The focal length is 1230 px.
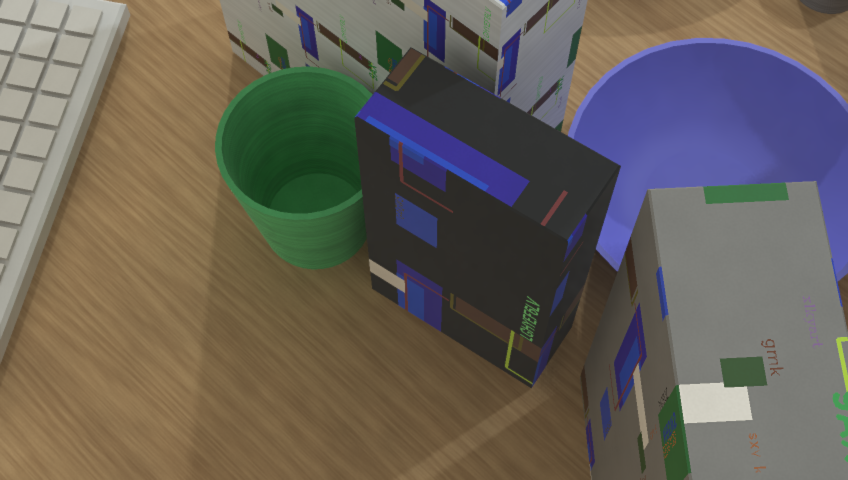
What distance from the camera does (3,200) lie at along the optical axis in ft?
2.015

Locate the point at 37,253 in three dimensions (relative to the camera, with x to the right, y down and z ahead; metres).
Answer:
(-0.192, 0.007, 0.613)

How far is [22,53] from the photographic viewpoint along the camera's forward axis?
650 mm

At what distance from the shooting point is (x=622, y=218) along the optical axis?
620 mm

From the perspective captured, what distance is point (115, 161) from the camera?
2.108ft

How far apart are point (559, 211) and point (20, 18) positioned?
35.9 cm

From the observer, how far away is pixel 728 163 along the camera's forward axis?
0.637 meters

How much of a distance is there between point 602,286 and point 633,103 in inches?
3.81

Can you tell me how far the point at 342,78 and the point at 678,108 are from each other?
0.607 feet

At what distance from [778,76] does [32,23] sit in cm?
39.2

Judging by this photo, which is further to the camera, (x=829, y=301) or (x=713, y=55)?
(x=713, y=55)

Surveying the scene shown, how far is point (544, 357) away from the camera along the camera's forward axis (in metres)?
0.568

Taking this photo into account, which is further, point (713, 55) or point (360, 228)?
point (713, 55)

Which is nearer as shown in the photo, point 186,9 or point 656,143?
point 656,143

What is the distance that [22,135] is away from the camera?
62.9 cm

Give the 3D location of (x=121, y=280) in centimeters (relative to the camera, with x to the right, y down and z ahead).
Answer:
(-15.1, 2.0, 61.4)

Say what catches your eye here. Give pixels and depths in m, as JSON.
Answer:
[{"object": "cup", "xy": [297, 163], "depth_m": 0.624}]

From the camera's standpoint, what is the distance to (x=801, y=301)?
0.394 m
